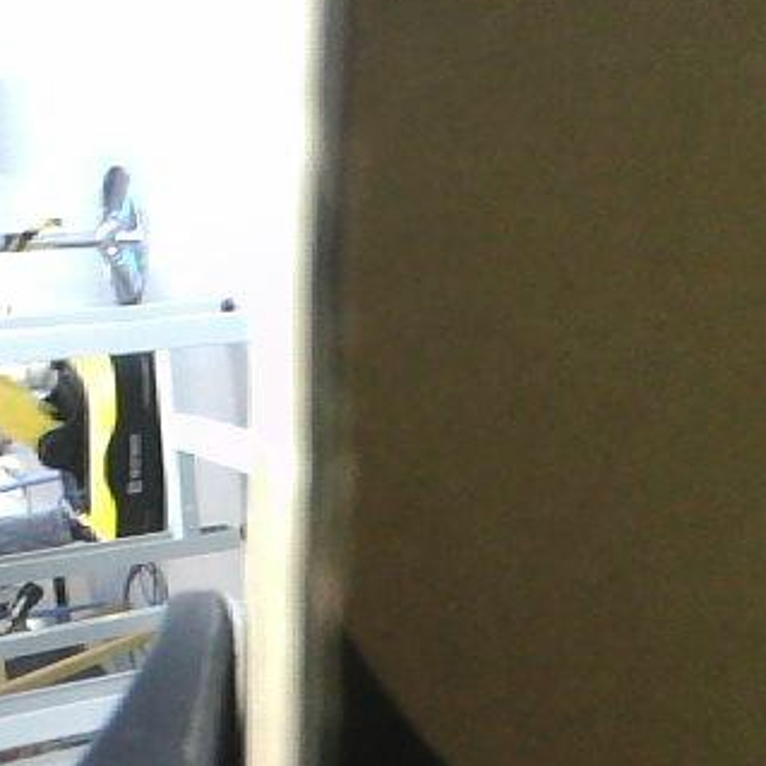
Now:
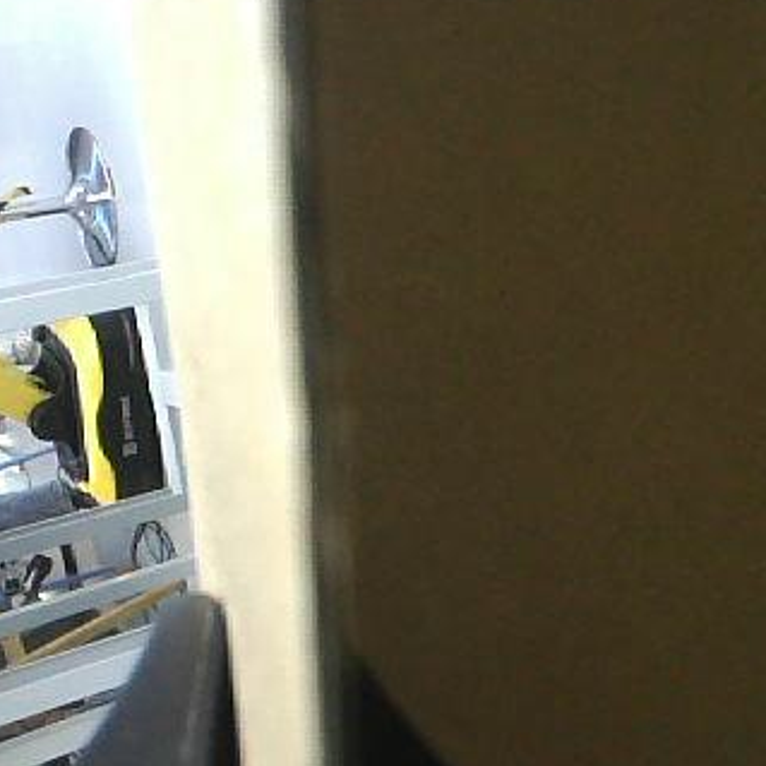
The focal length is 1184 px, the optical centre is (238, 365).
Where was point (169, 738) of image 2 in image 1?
on the gripper
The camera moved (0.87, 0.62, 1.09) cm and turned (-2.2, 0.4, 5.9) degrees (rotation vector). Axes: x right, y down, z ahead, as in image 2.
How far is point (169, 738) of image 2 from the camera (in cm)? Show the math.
Match in image 1: it moves with the camera, so can't triangulate
Depth ~ 8.8 cm
